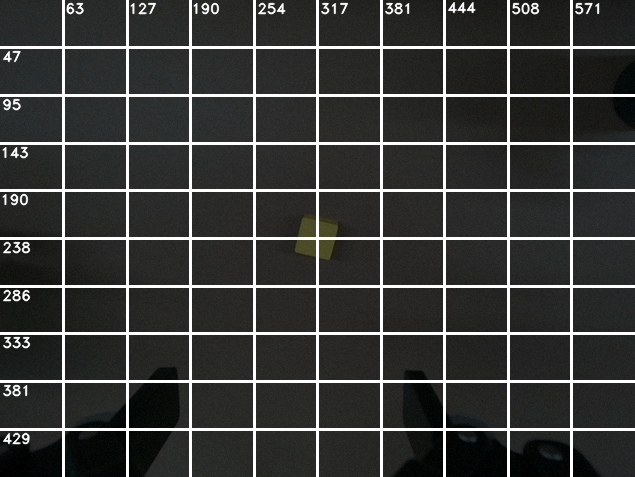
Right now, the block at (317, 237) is 35.9 cm from the gripper tips.
